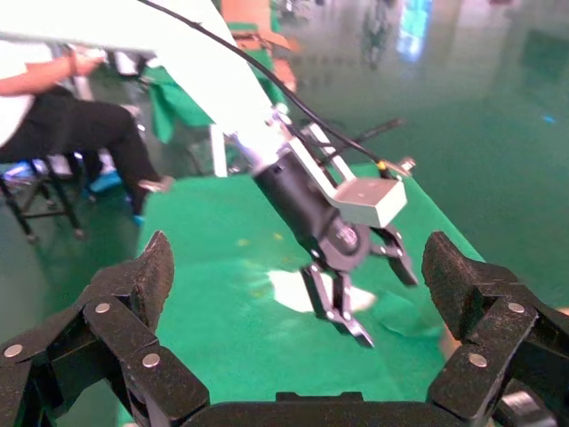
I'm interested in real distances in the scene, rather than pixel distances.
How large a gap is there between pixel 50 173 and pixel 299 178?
1.52 meters

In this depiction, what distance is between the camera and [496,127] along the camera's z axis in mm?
2475

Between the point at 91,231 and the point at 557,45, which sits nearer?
the point at 91,231

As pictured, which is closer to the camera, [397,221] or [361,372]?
[361,372]

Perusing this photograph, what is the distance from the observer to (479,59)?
346.3 cm

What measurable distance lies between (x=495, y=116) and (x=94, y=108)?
2425 millimetres

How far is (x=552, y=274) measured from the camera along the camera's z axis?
1519 millimetres

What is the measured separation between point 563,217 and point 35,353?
84.99 inches

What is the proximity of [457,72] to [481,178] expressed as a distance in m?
1.60

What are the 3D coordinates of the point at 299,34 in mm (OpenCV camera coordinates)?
(147, -1857, 4036)

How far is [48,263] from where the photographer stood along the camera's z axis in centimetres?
162.2

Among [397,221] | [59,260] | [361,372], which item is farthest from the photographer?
[59,260]

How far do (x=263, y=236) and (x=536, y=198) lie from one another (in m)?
1.74

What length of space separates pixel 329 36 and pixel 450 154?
2.33 metres

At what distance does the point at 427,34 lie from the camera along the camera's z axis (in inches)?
158.27

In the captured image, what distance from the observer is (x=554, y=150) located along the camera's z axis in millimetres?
2253

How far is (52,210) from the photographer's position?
1.77 m

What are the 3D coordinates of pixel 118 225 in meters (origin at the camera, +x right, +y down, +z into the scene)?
(-0.798, 0.058, 1.831)

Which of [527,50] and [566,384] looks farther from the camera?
[527,50]

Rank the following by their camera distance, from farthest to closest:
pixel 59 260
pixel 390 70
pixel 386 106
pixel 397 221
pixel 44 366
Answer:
pixel 390 70 > pixel 386 106 > pixel 59 260 > pixel 397 221 > pixel 44 366

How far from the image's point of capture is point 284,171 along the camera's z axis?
0.37 m

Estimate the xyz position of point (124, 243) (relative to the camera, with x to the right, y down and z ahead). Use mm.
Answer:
(-727, 136, 1734)

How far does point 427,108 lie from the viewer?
8.847 feet
